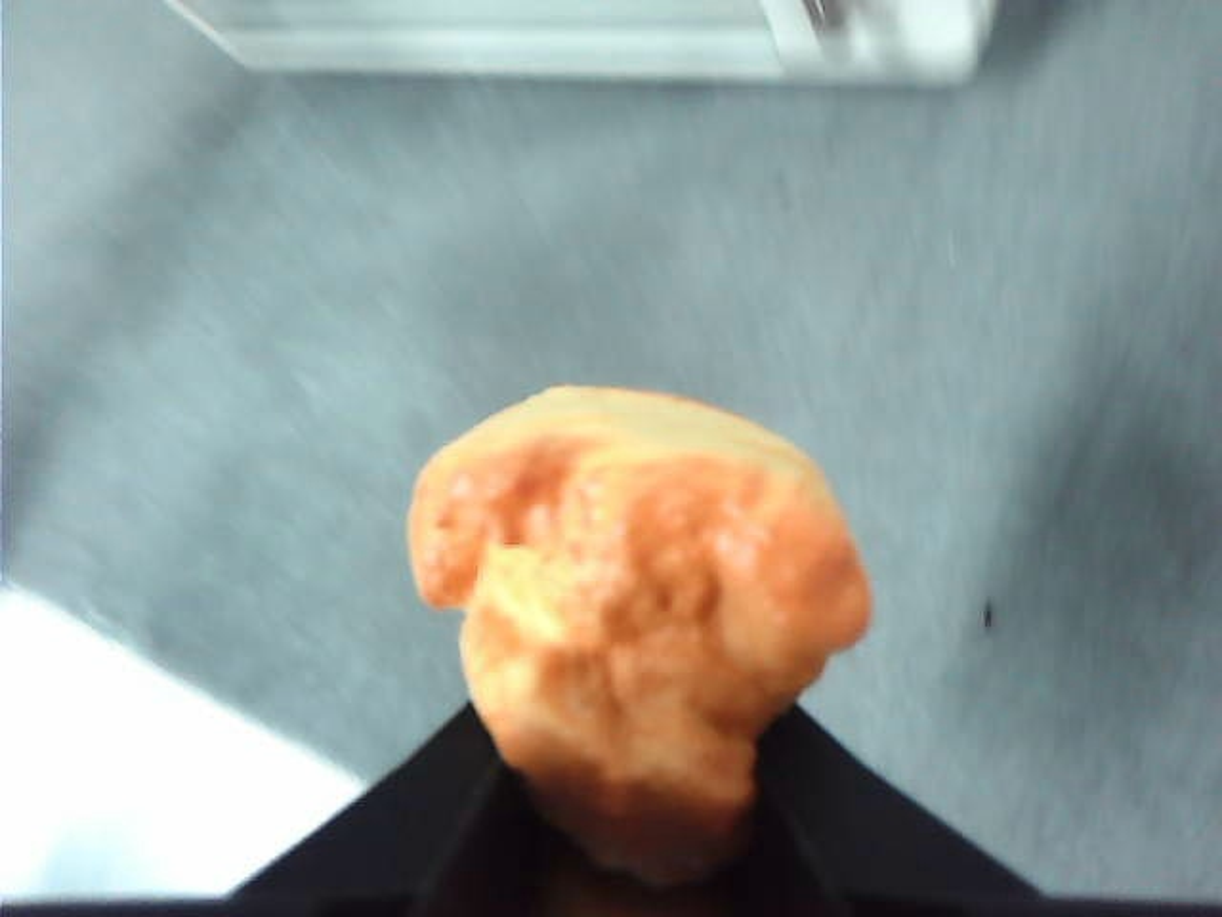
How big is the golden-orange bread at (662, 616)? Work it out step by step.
Real span ≈ 5.0 cm
Edges: (538, 396), (754, 779)
Span in the image = √((754 - 538)² + (779 - 396)²) = 440 px
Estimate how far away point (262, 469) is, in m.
0.40
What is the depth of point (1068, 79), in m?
0.28
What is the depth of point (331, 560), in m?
0.36
